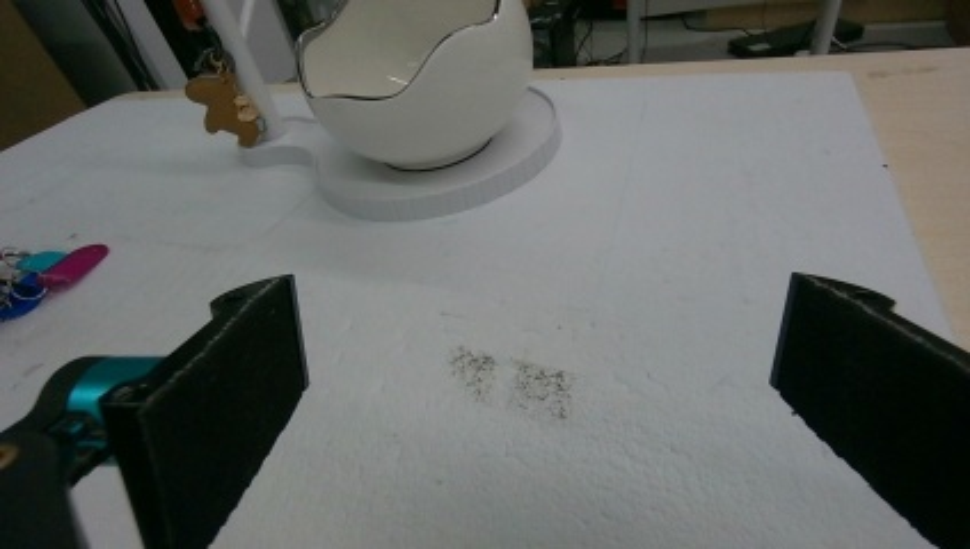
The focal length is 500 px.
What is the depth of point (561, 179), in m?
0.290
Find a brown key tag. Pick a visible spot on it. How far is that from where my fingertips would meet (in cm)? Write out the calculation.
Where the fingertips would meet: at (523, 303), depth ≈ 11.2 cm
Brown key tag: at (211, 88), depth ≈ 34.8 cm
Ahead = object depth - fingertip depth = 34.8 - 11.2 = 23.6 cm
Right of the fingertips ≈ -20.1 cm
Down from the fingertips ≈ -13.7 cm
Total distance = √(ahead² + right² + down²) = √(23.6² + (-20.1)² + (-13.7)²) = 33.9 cm
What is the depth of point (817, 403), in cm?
8.0
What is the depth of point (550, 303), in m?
0.216
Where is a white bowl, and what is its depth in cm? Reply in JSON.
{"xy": [433, 81], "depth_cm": 23.9}
